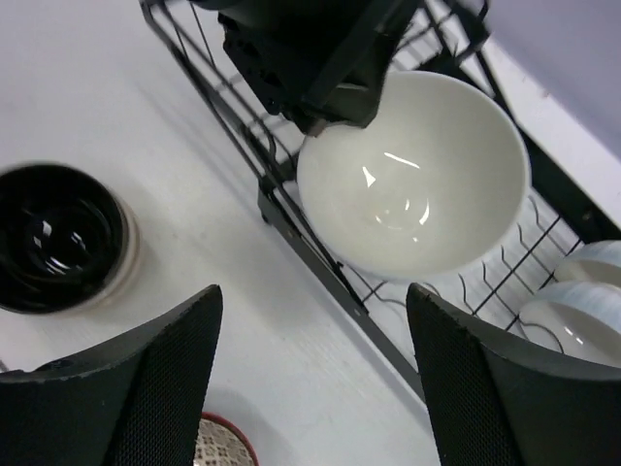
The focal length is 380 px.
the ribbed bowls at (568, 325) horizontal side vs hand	right
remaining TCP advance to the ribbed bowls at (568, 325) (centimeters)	9.1
